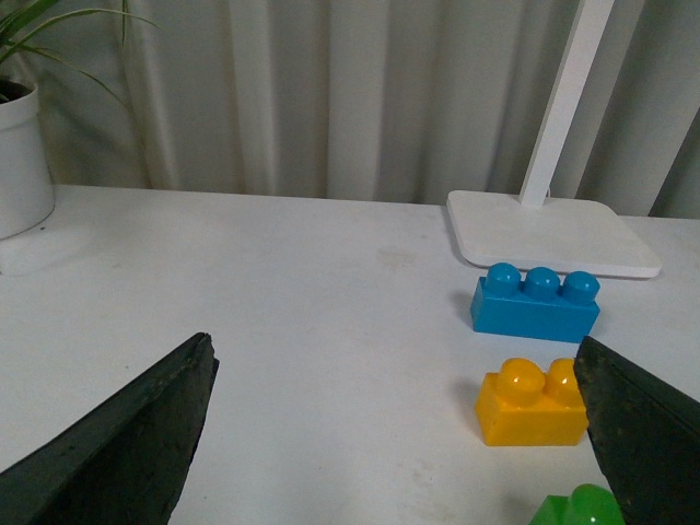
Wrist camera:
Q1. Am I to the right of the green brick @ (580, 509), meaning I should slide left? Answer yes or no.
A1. no

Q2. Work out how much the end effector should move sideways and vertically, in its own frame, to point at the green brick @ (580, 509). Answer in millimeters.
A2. 100 mm to the right, 136 mm down

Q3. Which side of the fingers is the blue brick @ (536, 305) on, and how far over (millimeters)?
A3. 147 mm to the right

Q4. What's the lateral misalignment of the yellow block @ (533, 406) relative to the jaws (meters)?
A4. 0.105 m to the right

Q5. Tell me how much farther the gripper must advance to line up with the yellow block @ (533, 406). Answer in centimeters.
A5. 11.4 cm

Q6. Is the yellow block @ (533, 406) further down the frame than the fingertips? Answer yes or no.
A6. yes

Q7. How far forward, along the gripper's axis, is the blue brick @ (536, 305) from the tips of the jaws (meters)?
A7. 0.222 m

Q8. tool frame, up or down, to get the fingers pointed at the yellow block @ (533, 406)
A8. down

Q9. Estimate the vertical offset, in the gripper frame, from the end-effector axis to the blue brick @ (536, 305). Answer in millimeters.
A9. 143 mm down

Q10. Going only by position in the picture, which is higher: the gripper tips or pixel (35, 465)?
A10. the gripper tips

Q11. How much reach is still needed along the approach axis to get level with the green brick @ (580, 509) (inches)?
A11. 1.7 in

